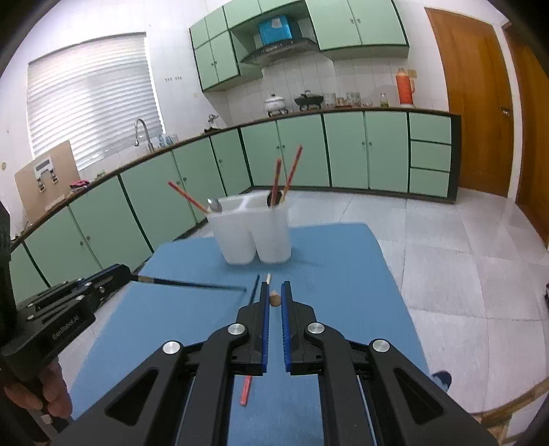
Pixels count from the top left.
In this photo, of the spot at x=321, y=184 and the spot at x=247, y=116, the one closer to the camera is the spot at x=321, y=184.
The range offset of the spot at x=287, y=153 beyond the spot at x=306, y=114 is 0.33 m.
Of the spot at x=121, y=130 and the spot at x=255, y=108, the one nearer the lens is the spot at x=121, y=130.
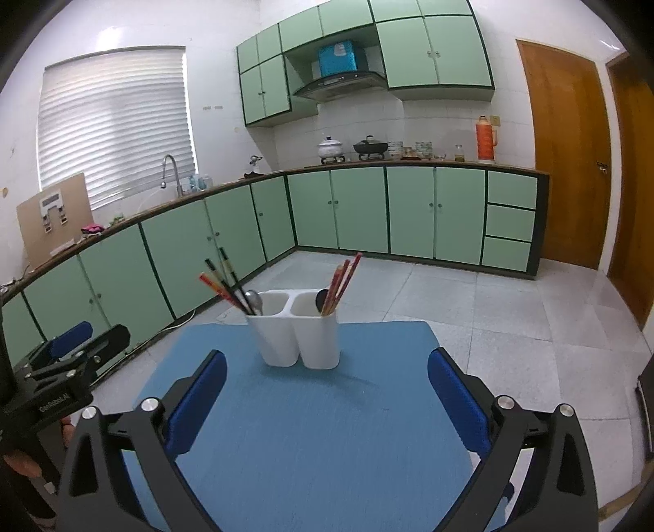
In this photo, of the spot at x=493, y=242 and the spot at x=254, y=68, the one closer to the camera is the spot at x=493, y=242.
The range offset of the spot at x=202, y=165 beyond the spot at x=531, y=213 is 0.71 m.
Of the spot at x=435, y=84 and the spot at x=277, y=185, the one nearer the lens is the spot at x=435, y=84.
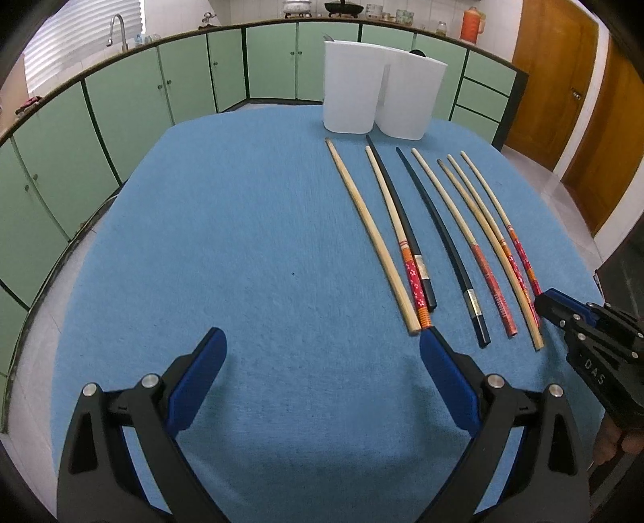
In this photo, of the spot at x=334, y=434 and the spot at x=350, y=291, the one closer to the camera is the spot at x=334, y=434.
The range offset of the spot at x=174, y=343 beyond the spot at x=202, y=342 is 0.03 m.
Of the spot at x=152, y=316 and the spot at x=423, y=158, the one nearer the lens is the spot at x=152, y=316.
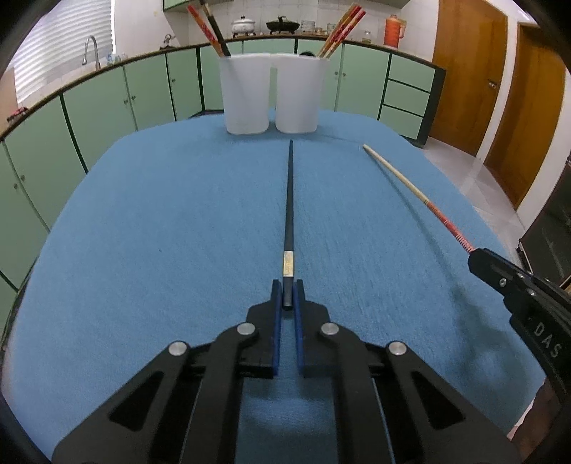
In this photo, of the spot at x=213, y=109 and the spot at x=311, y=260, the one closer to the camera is the spot at x=311, y=260.
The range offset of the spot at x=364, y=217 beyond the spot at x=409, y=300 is 0.06 m.
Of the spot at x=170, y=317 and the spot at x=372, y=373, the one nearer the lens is the spot at x=372, y=373.
